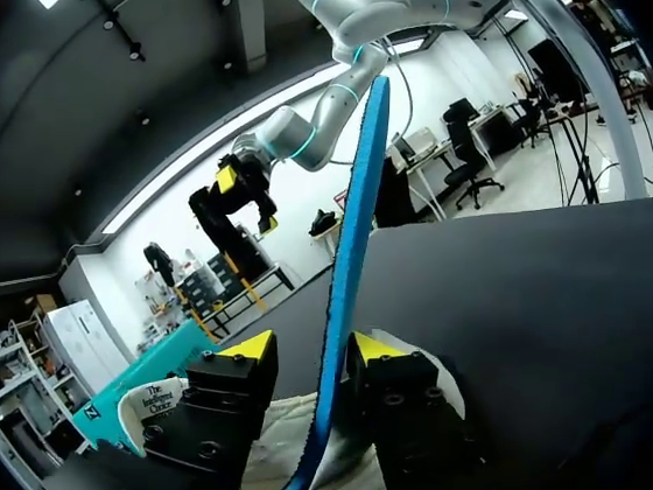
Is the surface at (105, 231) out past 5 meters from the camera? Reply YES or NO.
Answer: NO
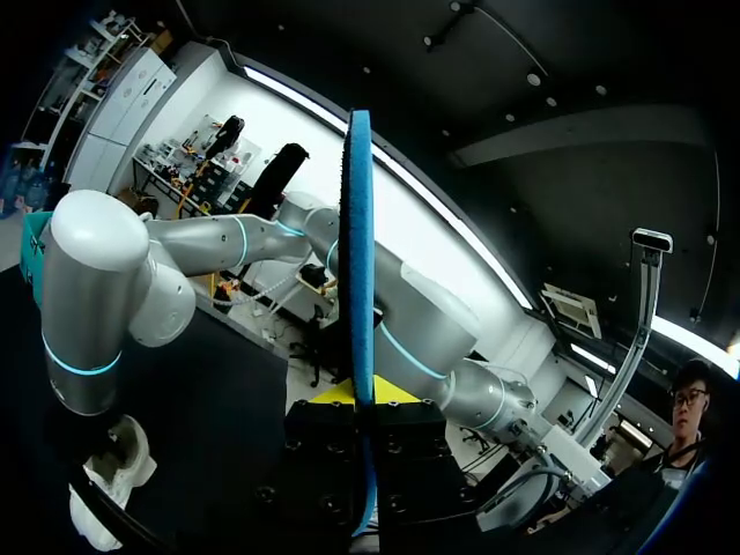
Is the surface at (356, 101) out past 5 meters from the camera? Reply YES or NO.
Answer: NO
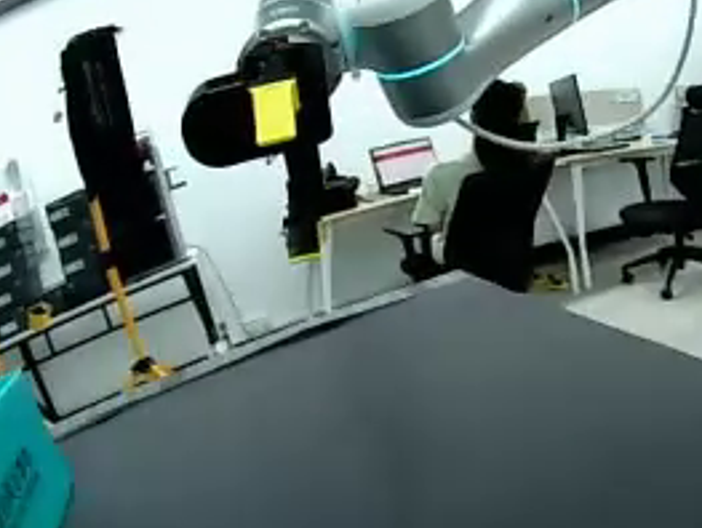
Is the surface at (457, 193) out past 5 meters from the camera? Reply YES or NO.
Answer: NO
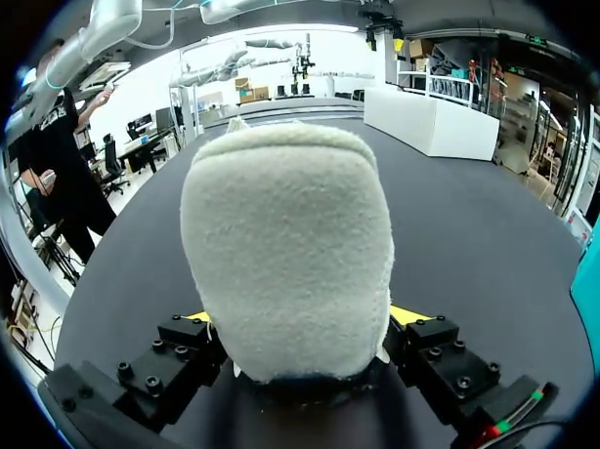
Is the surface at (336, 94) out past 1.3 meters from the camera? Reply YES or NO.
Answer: YES
